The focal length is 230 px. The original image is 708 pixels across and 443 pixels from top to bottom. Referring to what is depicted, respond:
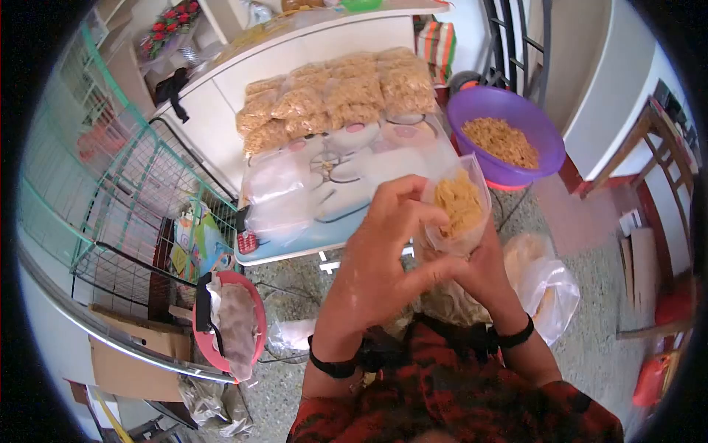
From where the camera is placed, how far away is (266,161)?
0.525 m

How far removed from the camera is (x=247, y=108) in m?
0.540

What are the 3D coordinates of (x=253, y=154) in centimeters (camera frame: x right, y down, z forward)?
(-34.3, -21.2, 63.2)

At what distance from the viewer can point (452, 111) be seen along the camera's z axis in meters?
0.530

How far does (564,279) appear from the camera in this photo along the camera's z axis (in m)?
0.443

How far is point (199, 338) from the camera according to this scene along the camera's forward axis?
0.513 meters

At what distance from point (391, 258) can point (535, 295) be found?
53.1 centimetres

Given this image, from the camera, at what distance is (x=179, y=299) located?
2.788 ft

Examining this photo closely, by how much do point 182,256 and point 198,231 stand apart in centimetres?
37.8

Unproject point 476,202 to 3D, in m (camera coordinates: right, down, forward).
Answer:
(0.118, -0.020, 0.217)

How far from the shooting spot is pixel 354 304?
0.179 m

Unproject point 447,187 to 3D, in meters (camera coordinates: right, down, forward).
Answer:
(0.087, -0.035, 0.222)

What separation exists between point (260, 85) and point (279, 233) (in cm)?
55.7

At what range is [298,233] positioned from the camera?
48.1cm

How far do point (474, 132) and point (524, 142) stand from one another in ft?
0.575

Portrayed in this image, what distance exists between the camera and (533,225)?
0.926 m

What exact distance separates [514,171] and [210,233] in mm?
1406
